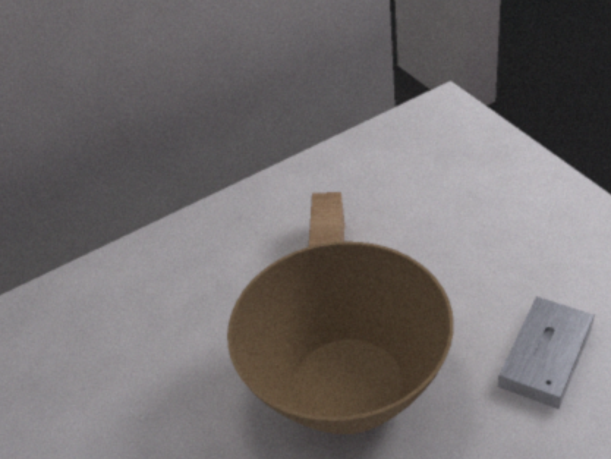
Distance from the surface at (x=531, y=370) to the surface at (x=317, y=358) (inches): 7.2in
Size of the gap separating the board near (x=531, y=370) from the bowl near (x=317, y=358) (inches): 2.4in
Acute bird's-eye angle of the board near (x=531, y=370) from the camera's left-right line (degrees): 60°
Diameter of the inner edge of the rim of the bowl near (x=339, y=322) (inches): 6.8in
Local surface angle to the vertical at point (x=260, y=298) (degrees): 21°
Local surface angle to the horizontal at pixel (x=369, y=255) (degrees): 72°
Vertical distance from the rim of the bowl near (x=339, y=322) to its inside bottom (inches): 3.2in
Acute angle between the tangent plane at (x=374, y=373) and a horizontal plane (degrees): 0°
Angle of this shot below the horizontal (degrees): 44°
